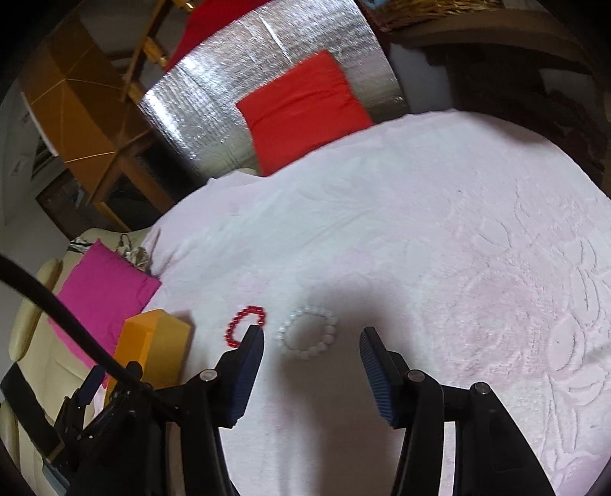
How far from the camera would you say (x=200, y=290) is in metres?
0.416

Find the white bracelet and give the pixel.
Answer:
(307, 332)

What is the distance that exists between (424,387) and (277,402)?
7.10 inches

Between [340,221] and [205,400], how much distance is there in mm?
296

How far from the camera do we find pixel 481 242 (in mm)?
200

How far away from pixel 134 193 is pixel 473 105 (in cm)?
148.7

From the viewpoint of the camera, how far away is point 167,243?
649 mm

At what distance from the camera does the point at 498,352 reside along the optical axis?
5.29 inches

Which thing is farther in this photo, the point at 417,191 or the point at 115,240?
the point at 115,240

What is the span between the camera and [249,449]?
18.1cm

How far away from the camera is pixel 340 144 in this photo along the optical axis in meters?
0.535

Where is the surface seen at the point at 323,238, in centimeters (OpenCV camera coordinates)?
(1.9, -4.2, 32.0)

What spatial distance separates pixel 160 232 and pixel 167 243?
0.203 feet

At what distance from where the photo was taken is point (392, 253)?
249 mm

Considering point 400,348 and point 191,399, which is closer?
point 191,399

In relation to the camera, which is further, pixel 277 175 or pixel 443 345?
pixel 277 175

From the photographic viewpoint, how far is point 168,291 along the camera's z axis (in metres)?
0.514

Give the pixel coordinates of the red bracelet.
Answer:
[244,324]

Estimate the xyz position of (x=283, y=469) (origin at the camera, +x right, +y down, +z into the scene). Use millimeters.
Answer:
(-24, 182, 154)
